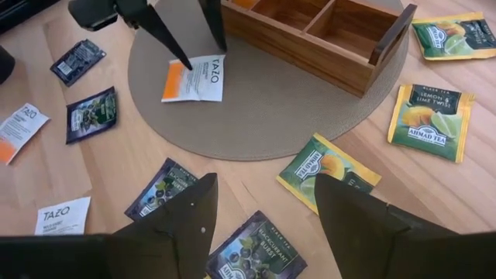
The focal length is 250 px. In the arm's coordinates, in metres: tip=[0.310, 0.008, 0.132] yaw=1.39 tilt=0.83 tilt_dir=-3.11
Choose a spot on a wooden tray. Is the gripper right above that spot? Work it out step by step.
Wooden tray: at (325, 31)
Where the gripper would land: (290, 225)
Error right in the image: about 0.058 m
Error up in the image: about 0.221 m
Image right, in the arm's axes = (cos(yaw), sin(yaw)) = (cos(1.39), sin(1.39)) = (0.180, 0.984)
Image up, in the arm's axes = (-sin(yaw), cos(yaw)) = (-0.984, 0.180)
Move = error right * image right + error up * image up = 0.058 * (0.180, 0.984) + 0.221 * (-0.984, 0.180) = (-0.207, 0.097) m
Goal = tip + move = (0.310, 0.008) + (-0.207, 0.097) = (0.103, 0.105) m
Distance to move = sqrt((-0.207)^2 + 0.097^2) = 0.229 m
Lined up (within 0.02 m)? 0.229 >= 0.02, so no
